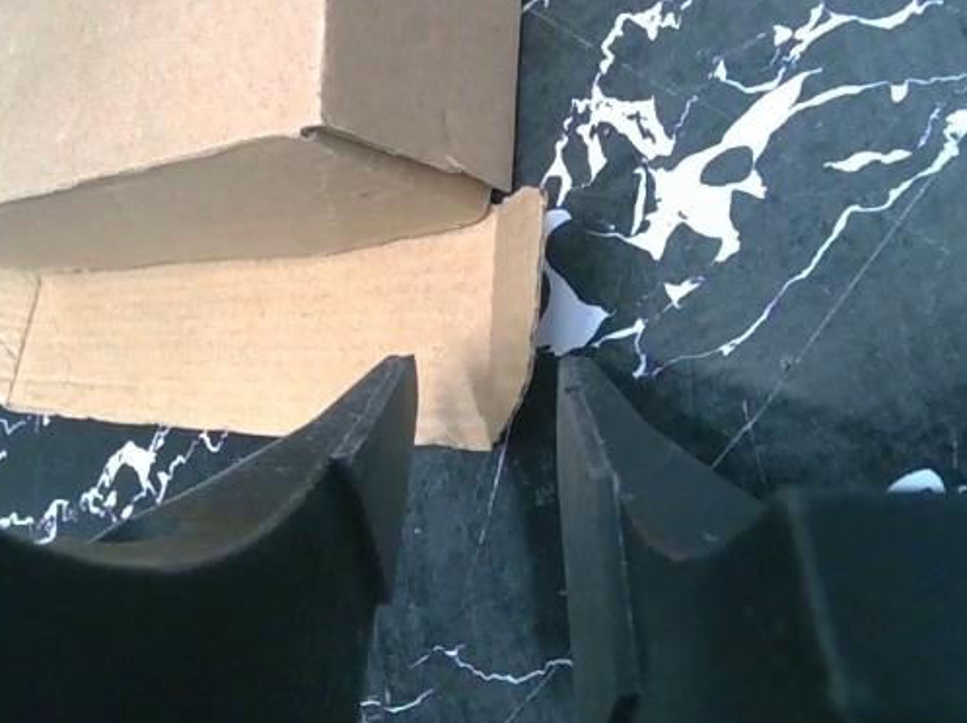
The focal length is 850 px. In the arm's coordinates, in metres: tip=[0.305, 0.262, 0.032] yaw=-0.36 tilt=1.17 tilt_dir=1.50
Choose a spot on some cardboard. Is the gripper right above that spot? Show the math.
Cardboard: at (199, 47)
Going straight down, the gripper lands at: (514, 378)
Offset right in the picture ≈ -0.033 m
Offset up in the picture ≈ 0.056 m
Picture right, in the arm's axes = (cos(yaw), sin(yaw)) = (cos(-0.36), sin(-0.36)) = (0.936, -0.352)
Picture up, in the arm's axes = (-sin(yaw), cos(yaw)) = (0.352, 0.936)
Move = offset right × picture right + offset up × picture up = -0.033 × (0.936, -0.352) + 0.056 × (0.352, 0.936) = (-0.011, 0.064) m
Goal = tip + move = (0.305, 0.262) + (-0.011, 0.064) = (0.294, 0.326) m
Distance to move = √((-0.011)² + 0.064²) = 0.065 m
Lined up (within 0.02 m)? 0.065 ≥ 0.02, so no
